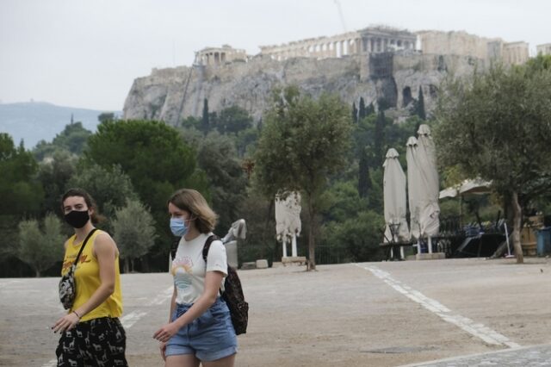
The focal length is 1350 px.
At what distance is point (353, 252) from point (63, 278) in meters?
57.9

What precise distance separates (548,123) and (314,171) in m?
6.37

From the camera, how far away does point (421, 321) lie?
51.0 feet

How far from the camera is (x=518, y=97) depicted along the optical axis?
3145cm

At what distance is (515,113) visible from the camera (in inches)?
1230

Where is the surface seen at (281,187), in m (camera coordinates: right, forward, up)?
(0.15, 35.28, -0.10)

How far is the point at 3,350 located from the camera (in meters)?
14.1

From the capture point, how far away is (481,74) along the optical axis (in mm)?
32688

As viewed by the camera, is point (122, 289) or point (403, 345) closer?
point (403, 345)

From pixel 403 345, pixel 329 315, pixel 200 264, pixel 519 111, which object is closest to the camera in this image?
pixel 200 264

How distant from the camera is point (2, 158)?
75500 millimetres

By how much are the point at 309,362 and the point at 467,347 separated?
150 cm

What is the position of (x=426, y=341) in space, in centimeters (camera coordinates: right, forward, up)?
(147, 1322, -154)

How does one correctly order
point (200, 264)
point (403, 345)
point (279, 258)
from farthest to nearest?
point (279, 258) → point (403, 345) → point (200, 264)

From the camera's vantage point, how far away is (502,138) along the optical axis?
31.3 meters

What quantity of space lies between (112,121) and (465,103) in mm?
49760

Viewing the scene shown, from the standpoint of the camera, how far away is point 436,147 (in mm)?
32719

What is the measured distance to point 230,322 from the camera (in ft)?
25.1

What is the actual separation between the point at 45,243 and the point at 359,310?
150 feet

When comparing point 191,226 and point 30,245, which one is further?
point 30,245

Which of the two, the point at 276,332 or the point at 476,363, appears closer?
the point at 476,363

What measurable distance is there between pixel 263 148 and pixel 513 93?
265 inches

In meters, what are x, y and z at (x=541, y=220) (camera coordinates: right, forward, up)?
(7.38, 37.50, -1.01)
